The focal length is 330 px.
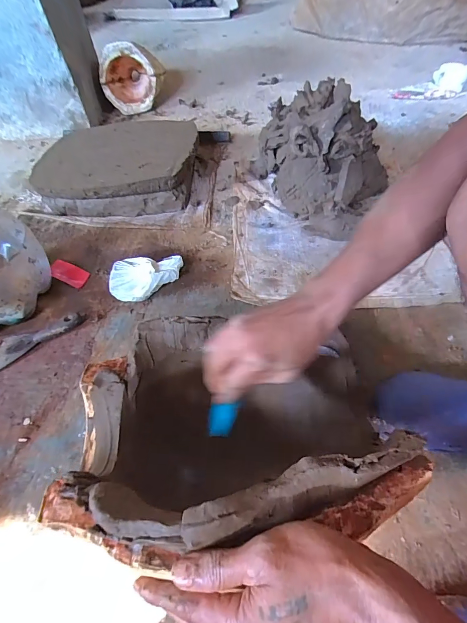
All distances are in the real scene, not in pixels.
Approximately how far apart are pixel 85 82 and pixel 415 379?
4.370 ft

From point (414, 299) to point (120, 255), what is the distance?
2.019 ft

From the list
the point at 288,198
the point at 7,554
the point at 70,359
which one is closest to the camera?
the point at 7,554

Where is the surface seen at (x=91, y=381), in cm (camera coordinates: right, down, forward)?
(-16.8, 8.2, 39.0)

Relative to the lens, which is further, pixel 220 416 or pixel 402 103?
pixel 402 103

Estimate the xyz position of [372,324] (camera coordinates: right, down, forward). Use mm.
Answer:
(244, 23, 581)

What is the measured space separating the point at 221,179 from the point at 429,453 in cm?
78.8

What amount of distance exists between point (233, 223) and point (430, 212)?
1.698 ft

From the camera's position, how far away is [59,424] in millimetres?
511

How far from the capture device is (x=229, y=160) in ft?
3.185

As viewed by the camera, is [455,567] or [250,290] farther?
[250,290]

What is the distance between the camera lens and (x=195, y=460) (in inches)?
16.26

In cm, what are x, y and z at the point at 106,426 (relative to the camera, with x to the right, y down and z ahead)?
(-14.8, 13.4, 38.5)

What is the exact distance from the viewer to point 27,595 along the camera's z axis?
38.7 centimetres

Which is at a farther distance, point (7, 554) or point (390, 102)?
point (390, 102)

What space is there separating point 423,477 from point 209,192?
784mm

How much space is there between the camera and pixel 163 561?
23.4cm

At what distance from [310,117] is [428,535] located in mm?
757

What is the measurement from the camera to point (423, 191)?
32.1 cm

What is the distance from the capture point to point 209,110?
1215mm

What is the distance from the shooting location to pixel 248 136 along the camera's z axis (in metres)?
1.047

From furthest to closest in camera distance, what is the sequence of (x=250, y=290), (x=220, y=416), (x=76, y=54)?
(x=76, y=54)
(x=250, y=290)
(x=220, y=416)

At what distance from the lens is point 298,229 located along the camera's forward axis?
747mm
